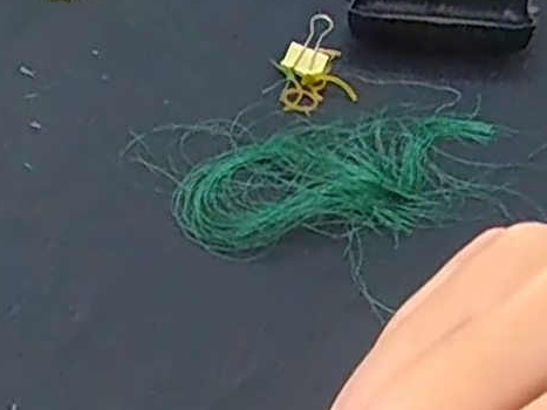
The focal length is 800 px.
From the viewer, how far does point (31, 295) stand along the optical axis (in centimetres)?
33.7

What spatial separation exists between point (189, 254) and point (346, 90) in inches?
6.00

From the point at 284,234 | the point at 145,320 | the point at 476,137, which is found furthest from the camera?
the point at 476,137

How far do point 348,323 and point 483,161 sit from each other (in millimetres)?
134

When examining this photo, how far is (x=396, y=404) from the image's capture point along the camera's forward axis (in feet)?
0.41

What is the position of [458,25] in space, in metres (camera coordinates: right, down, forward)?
(0.113, -0.108, 0.490)

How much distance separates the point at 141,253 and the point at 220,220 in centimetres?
4.1

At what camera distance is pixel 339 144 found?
1.314 feet

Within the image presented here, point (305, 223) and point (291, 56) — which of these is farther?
point (291, 56)

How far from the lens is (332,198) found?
373 millimetres

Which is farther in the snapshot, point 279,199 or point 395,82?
point 395,82

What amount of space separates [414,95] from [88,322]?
0.23 meters

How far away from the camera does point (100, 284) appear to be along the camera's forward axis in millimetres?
342

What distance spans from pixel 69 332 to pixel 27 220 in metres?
0.08

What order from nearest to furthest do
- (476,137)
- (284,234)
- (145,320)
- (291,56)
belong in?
1. (145,320)
2. (284,234)
3. (476,137)
4. (291,56)

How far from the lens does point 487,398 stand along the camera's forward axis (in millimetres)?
118

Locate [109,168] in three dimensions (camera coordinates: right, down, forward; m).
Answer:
(-0.081, -0.018, 0.405)

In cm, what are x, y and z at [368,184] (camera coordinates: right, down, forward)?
(4.5, -0.9, 37.8)

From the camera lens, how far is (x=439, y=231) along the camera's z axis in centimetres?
36.6

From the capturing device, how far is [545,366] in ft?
0.39

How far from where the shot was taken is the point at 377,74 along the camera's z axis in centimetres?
47.2

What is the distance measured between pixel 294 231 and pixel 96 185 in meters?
0.10
